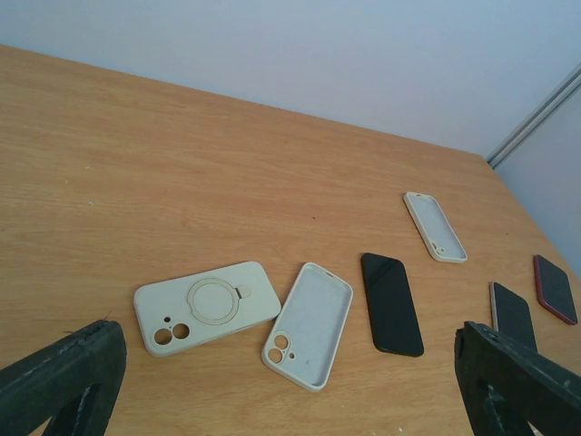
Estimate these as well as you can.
Operator: Where does the pale phone case located at <184, 312> sit, left or right, with respect to the gripper? Tell me briefly.
Robot: Left, judging by the image.
Operator: Report the depth value at the pale phone case located at <184, 312>. Tell me briefly.
Robot: Around 36.2cm.
